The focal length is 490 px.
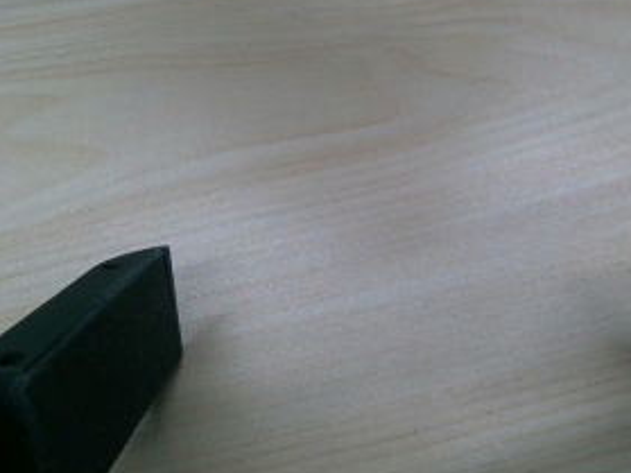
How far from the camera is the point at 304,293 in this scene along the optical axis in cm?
10.1

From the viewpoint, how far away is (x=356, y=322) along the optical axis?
0.318 ft

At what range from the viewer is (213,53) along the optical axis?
134mm

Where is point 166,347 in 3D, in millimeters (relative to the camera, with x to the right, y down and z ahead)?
(-25, 19, 85)

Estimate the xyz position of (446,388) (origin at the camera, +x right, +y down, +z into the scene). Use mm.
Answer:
(25, 28, 89)

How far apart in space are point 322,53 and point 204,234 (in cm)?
5.9

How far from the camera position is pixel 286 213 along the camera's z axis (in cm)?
10.8

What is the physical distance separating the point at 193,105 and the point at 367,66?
45 millimetres

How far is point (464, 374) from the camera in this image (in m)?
0.090

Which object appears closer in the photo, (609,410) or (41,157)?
(609,410)

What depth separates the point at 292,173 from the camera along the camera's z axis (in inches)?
4.44

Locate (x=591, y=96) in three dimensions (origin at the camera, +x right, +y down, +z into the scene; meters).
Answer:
(0.069, -0.035, 0.116)

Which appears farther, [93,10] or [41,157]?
[93,10]

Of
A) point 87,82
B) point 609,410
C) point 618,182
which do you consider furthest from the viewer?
point 87,82

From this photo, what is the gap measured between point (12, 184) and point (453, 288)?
0.102 meters

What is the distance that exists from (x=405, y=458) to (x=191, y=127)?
0.288ft

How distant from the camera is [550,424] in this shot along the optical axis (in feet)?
0.277

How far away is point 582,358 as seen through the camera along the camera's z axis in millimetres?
89

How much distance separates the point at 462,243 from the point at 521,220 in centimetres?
1.4

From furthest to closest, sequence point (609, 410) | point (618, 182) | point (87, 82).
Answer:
point (87, 82) → point (618, 182) → point (609, 410)

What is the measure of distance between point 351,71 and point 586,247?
7.2 cm

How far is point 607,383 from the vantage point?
8.7 cm
